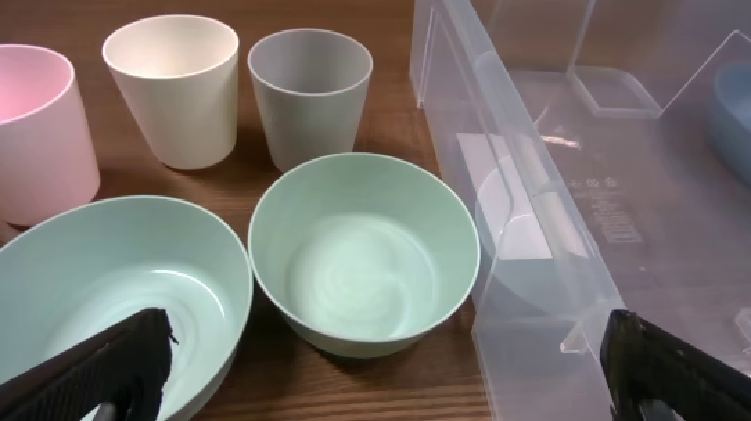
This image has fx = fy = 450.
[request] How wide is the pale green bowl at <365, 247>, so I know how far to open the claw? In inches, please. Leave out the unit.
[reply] 4.5
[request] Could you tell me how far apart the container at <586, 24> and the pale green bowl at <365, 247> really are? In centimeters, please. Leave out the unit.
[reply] 31.7
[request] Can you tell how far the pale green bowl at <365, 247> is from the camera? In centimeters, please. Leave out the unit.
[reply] 28.1
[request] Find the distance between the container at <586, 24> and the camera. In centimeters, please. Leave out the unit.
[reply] 43.1
